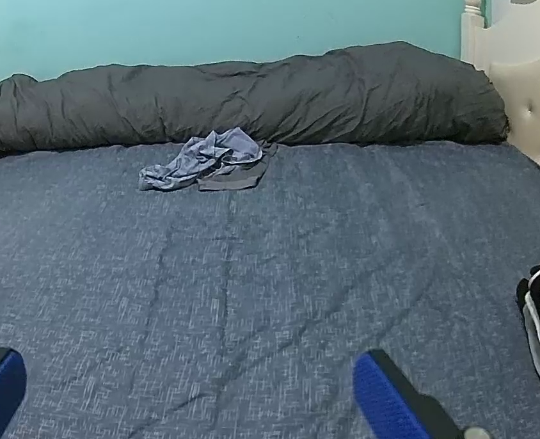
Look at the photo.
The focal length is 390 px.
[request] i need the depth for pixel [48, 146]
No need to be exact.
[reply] 100 cm
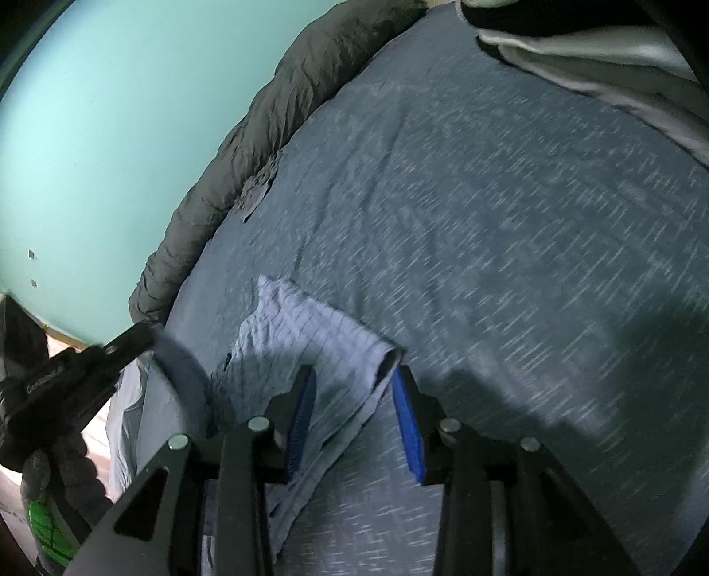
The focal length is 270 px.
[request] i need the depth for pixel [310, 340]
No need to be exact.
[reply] 24 cm
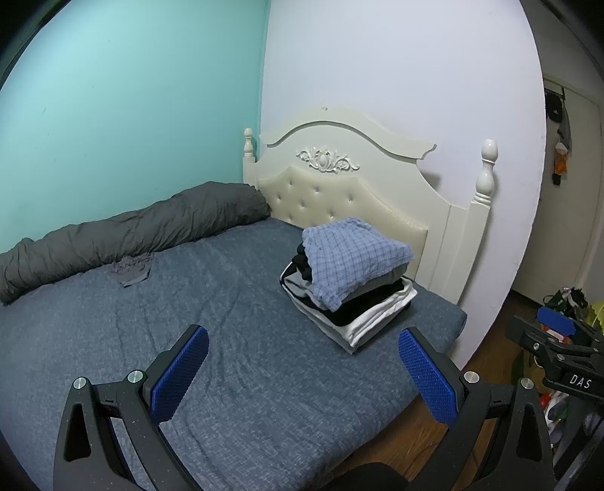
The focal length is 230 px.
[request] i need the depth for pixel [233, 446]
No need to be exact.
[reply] 31 cm
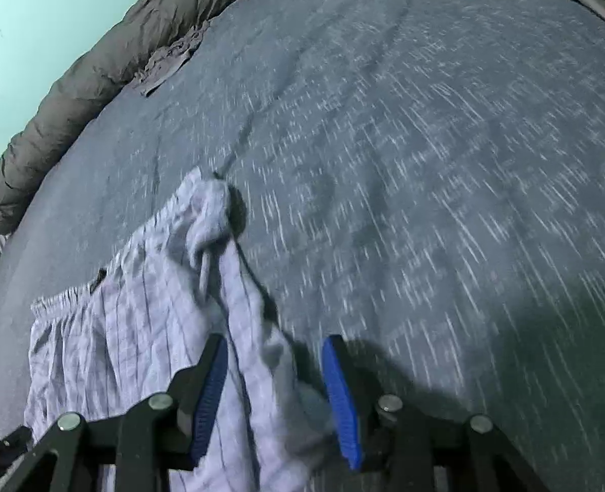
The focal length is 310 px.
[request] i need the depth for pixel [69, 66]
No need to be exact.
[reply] 76 cm
